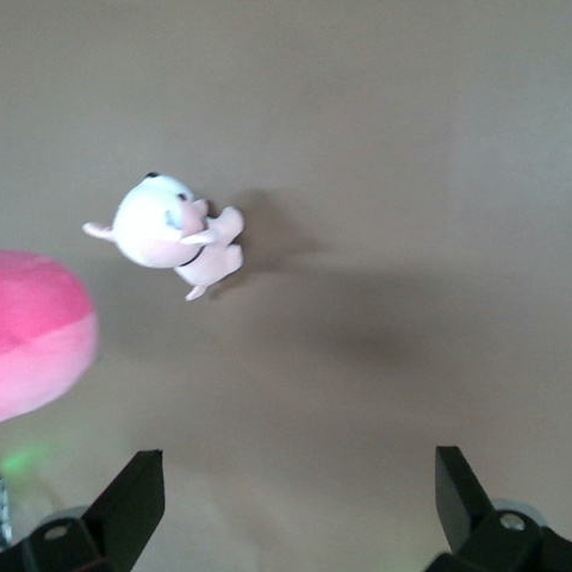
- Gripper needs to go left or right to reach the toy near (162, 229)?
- Left
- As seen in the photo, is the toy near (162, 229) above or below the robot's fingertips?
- Above
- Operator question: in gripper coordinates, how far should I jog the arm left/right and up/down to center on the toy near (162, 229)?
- 17.9 centimeters to the left / 8.4 centimeters up
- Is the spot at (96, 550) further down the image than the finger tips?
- Yes
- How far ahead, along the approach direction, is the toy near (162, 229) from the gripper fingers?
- 37.9 centimeters
